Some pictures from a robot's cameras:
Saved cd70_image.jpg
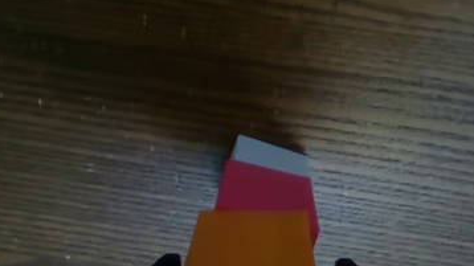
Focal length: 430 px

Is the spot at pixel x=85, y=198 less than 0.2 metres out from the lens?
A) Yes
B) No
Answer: A
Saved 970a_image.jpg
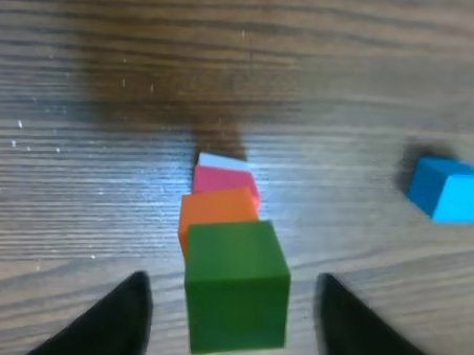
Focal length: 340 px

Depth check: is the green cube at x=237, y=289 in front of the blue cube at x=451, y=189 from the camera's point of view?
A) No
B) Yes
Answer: B
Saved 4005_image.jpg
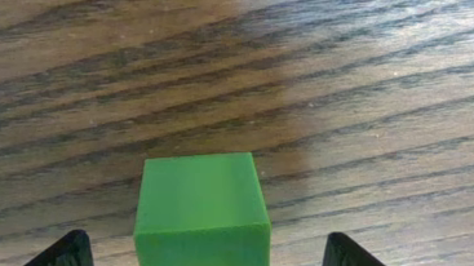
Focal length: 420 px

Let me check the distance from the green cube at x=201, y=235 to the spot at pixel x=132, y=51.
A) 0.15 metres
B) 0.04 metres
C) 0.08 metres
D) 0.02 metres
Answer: B
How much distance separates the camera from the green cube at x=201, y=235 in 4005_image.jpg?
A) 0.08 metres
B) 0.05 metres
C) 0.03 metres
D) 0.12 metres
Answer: A
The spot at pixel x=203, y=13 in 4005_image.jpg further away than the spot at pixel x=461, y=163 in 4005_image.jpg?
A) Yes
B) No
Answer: B
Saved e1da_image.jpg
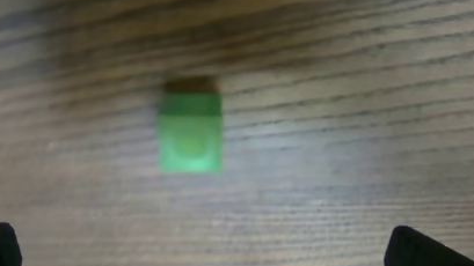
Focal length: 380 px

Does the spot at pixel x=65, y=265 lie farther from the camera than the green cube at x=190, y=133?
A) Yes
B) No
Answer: A
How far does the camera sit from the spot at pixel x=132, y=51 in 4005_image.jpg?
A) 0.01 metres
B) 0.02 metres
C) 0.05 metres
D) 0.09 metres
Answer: D
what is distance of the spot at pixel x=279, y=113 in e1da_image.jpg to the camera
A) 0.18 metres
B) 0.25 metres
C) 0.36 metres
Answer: A
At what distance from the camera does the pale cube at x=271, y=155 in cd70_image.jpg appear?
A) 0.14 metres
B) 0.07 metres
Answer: A
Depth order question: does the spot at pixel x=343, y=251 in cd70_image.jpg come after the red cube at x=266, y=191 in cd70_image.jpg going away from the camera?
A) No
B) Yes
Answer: B
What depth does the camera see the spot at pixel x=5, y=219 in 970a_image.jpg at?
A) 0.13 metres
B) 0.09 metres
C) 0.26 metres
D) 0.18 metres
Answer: D
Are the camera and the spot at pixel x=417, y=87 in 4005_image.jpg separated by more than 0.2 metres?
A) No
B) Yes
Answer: A
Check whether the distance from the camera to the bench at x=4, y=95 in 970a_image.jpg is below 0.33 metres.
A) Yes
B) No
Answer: A
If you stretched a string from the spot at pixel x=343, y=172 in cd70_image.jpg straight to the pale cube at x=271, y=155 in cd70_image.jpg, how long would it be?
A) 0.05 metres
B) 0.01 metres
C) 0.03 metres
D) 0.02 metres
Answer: C
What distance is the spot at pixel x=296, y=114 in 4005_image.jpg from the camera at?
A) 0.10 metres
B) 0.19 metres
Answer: A
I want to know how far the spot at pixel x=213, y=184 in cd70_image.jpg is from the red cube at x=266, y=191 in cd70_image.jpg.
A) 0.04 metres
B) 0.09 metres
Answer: A
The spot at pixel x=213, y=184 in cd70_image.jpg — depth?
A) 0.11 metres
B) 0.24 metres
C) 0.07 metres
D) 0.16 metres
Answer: D
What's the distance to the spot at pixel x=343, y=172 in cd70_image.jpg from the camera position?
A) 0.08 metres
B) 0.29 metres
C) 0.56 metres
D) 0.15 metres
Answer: D
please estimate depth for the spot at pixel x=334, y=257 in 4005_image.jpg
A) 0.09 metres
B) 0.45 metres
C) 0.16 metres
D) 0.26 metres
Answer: A
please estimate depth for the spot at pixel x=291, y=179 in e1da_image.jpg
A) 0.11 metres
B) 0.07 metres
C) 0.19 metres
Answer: C
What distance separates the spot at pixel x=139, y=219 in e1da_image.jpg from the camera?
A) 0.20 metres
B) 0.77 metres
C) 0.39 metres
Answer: A
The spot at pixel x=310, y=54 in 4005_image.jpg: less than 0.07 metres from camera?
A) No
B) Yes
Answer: A
